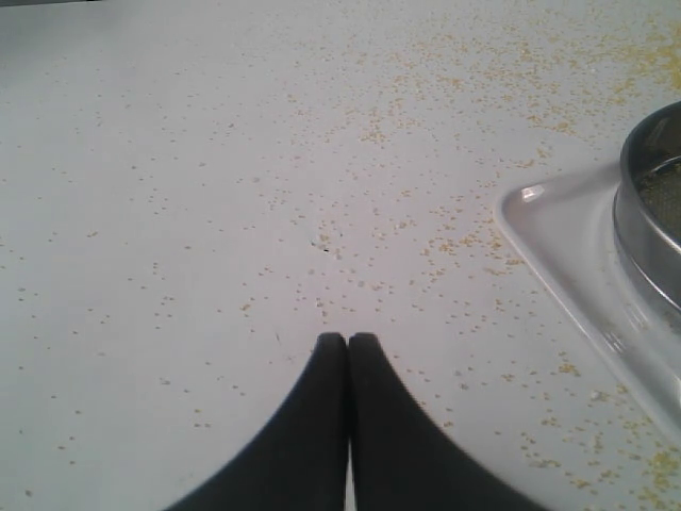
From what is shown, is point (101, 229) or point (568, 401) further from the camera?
point (101, 229)

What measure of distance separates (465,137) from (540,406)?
8.65 inches

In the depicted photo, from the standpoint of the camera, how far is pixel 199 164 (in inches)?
15.92

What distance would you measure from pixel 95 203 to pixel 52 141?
0.108m

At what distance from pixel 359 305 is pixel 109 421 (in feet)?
0.454

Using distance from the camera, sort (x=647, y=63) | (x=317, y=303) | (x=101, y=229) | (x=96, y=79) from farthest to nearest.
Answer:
1. (x=96, y=79)
2. (x=647, y=63)
3. (x=101, y=229)
4. (x=317, y=303)

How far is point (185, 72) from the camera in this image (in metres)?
0.517

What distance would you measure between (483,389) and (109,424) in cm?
18.2

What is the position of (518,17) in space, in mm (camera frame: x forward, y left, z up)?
(548, -186, 222)

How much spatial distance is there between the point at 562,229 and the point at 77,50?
52.4 centimetres

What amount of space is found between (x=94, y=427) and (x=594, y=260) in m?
0.280

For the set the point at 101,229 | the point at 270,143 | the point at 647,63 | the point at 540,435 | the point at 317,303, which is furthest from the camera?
the point at 647,63

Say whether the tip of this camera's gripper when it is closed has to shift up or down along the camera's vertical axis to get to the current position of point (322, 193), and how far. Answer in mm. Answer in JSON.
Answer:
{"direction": "up", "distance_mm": 59}

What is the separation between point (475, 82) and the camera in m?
0.463

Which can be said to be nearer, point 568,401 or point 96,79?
point 568,401

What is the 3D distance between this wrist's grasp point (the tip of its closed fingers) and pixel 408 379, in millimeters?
150

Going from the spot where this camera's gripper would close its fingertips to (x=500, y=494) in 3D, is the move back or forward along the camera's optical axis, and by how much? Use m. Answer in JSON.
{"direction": "back", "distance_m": 0.058}

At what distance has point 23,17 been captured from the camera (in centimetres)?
64.8

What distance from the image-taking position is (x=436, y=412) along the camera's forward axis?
0.811ft

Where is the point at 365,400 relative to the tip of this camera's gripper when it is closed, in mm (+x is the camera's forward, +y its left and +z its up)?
(-33, -3, 4)

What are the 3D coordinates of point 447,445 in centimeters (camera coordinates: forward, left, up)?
(7.5, -1.5, -3.0)

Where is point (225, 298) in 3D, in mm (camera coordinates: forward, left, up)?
(306, 67, -39)

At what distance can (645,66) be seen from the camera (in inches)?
18.09

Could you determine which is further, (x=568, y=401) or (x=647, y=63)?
(x=647, y=63)

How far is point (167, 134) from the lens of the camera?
1.441ft

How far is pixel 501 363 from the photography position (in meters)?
0.263

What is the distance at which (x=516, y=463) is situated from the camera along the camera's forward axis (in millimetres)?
228
